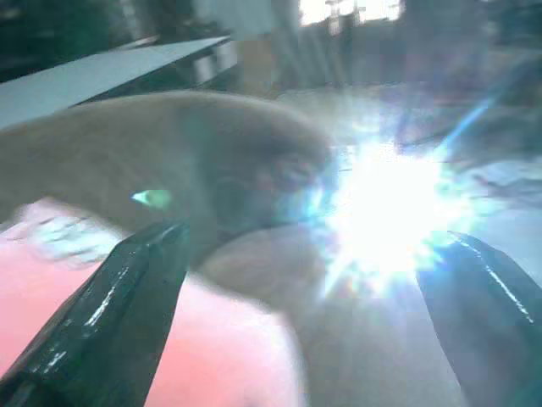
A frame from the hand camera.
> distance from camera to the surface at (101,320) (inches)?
roughly 2.4in
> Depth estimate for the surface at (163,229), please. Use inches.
roughly 3.6in
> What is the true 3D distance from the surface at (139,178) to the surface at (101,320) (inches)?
roughly 23.9in
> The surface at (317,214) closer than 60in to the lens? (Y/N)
Y
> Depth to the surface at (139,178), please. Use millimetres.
roughly 623mm
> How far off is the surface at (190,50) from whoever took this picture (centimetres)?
roughly 101.2cm
